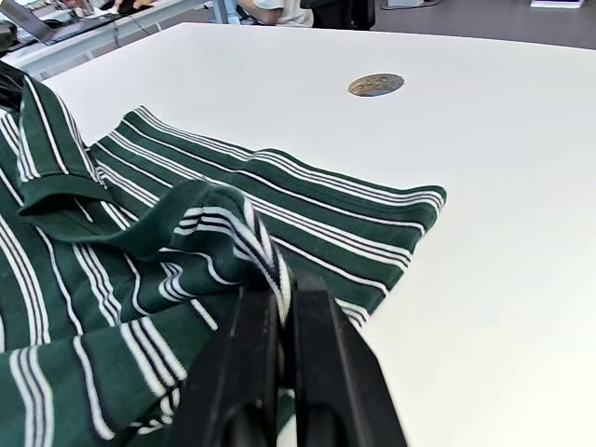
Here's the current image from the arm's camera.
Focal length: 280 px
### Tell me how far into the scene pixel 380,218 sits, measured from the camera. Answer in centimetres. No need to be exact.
The camera is separated from pixel 380,218 by 17 centimetres.

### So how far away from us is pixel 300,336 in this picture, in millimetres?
The camera is separated from pixel 300,336 by 65 millimetres.

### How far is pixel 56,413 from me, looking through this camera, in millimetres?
Pixel 56,413 sits 113 millimetres from the camera.

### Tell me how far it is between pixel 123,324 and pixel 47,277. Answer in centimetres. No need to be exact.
Measured in 3D, the distance from pixel 123,324 to pixel 47,277 is 9 centimetres.

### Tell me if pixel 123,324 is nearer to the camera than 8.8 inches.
Yes

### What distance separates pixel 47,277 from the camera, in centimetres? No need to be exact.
From the lens, pixel 47,277 is about 17 centimetres away.

